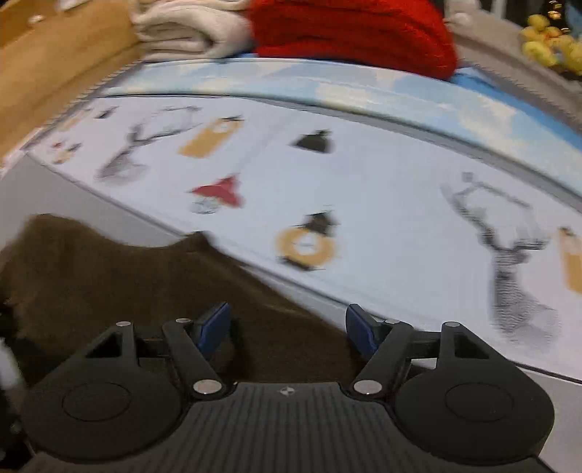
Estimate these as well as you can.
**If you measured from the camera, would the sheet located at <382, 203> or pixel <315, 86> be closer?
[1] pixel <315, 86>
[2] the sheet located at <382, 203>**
[2]

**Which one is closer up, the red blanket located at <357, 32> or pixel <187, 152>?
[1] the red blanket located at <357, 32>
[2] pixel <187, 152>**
[2]

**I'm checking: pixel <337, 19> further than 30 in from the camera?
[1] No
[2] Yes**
[1]

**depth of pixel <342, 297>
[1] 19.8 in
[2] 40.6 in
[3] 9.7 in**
[3]

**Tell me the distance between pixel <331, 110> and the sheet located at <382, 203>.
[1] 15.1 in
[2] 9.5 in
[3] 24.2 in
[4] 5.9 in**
[2]

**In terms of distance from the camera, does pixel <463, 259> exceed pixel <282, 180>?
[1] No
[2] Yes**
[1]

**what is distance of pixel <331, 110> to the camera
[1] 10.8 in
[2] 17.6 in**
[2]

